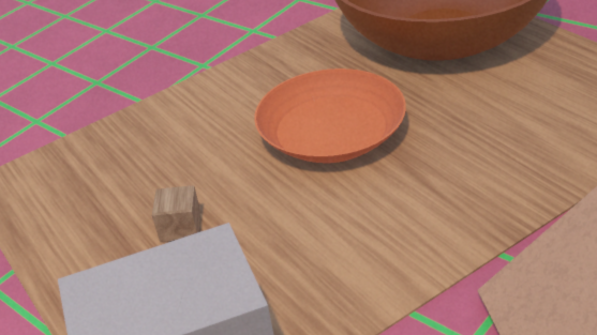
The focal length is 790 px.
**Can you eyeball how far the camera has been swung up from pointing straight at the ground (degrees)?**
51°

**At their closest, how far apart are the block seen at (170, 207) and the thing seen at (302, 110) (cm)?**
5.3 cm

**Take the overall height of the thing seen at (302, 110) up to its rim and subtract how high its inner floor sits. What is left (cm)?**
1.3 cm

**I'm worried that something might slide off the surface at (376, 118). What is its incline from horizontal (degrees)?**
1°

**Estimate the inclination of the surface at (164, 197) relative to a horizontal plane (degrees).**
0°

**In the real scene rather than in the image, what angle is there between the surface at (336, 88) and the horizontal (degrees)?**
46°

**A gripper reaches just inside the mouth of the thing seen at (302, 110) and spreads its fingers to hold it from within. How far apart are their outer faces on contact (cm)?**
8.6 cm

